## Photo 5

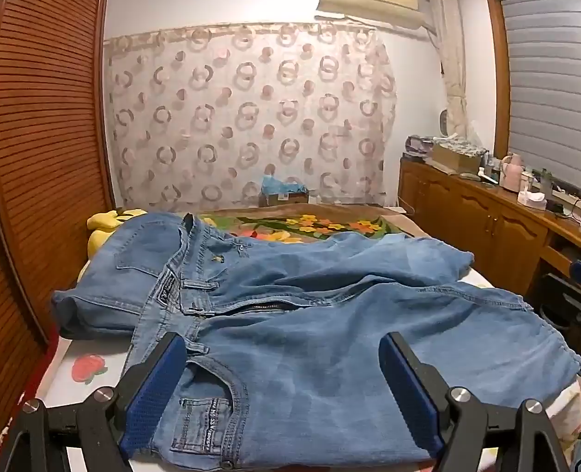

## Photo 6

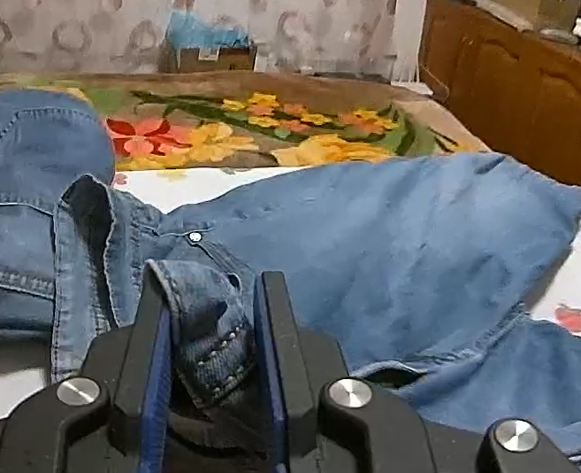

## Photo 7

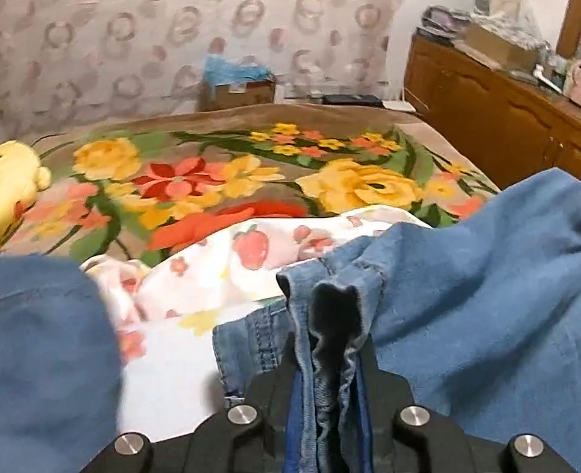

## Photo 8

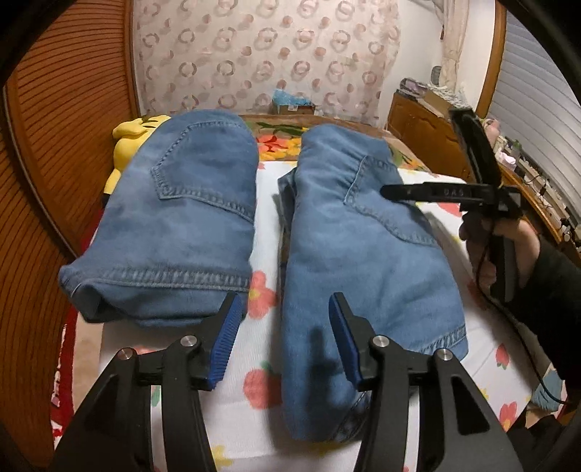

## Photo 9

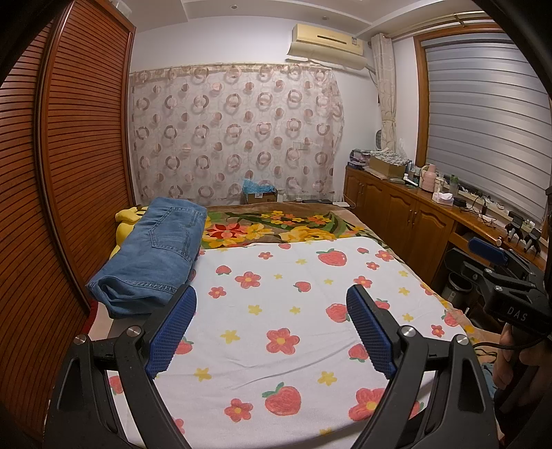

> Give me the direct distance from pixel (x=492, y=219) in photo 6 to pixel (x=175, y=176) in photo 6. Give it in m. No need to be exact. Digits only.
0.3
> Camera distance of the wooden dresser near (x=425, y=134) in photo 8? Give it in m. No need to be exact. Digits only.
1.3
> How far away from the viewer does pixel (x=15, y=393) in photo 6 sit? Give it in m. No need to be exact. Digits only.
0.3
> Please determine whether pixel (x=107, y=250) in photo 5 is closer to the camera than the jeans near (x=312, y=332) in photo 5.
nope
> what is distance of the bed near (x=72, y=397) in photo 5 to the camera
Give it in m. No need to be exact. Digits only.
0.2
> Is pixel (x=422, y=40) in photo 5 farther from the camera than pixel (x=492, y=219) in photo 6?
yep
